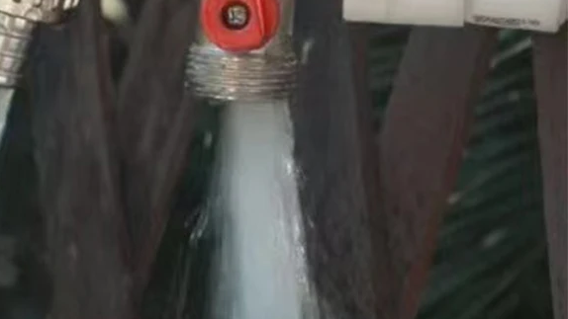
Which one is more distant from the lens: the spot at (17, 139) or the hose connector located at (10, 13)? spot at (17, 139)
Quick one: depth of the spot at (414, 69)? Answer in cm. 74.1
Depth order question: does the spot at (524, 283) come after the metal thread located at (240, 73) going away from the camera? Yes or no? Yes.
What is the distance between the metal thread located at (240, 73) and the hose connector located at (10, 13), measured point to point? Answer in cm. 5.9
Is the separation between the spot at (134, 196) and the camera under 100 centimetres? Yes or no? Yes.
